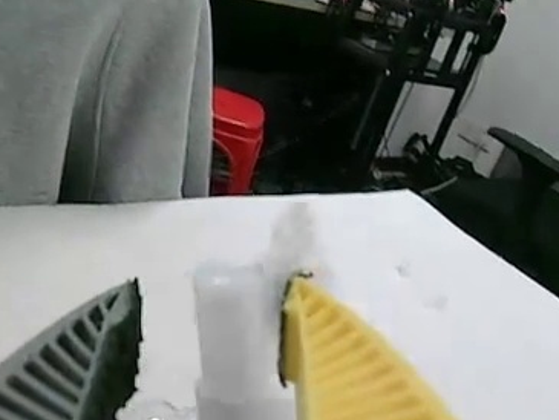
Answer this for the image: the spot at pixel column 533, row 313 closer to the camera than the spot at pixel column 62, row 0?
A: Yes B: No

B

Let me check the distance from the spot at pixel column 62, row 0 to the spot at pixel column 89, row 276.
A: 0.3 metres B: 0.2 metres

B

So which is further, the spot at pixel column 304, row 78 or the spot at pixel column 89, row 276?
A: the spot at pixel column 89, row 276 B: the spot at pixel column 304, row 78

B

